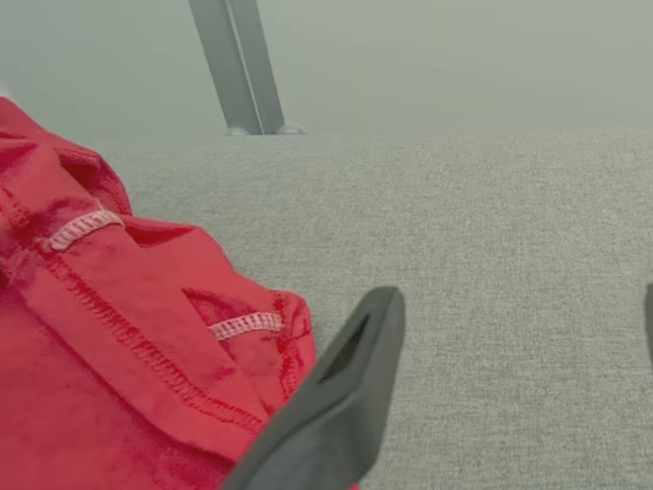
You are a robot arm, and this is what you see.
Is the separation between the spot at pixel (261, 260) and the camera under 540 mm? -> yep
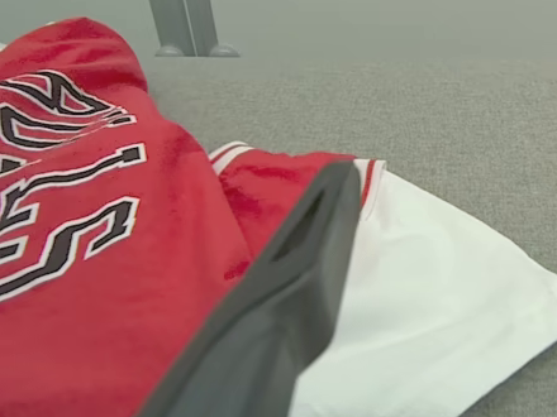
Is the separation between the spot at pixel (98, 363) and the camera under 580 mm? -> yep
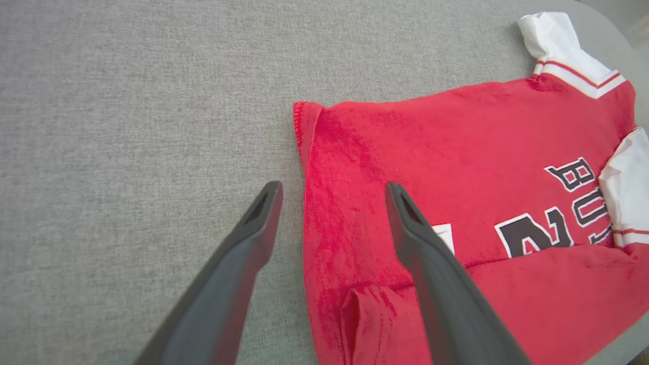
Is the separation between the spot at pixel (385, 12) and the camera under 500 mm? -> yep
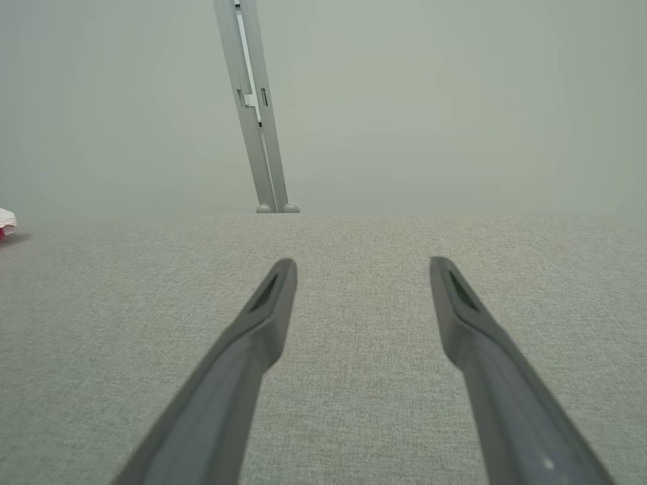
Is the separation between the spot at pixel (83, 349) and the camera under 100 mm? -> nope
